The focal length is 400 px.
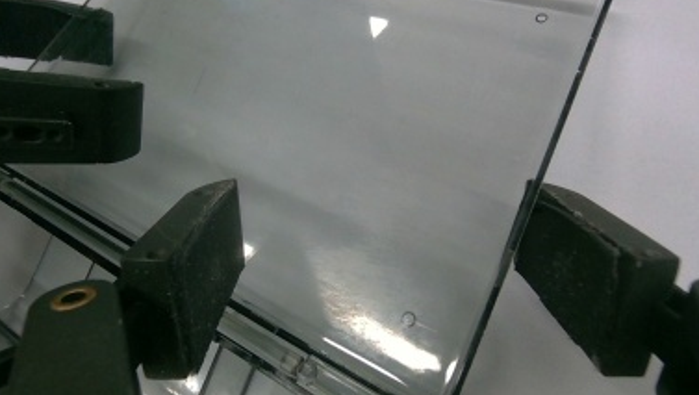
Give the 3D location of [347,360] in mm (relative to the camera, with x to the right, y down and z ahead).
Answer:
(-1, 51, 126)

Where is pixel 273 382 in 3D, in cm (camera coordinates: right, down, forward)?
(-2.5, 6.1, 13.3)

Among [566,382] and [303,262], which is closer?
[566,382]

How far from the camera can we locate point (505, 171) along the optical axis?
0.400 feet

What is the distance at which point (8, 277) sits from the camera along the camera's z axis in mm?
190

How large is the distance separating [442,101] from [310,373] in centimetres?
9.3

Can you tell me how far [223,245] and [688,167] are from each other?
0.121 meters

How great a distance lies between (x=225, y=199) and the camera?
0.086 m

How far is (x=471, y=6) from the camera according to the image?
136 millimetres

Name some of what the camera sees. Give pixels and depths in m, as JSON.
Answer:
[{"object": "hinge rail", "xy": [78, 232], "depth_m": 0.108}]

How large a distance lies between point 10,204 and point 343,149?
0.355ft

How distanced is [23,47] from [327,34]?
0.398 ft

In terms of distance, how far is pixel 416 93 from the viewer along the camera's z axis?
13.7 cm

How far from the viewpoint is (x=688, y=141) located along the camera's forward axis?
10.7cm

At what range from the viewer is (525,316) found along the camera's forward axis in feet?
0.370

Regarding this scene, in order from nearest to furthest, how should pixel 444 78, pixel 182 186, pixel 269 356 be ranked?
pixel 269 356, pixel 444 78, pixel 182 186

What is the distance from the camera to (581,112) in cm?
11.8

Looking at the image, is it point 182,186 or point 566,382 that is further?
point 182,186
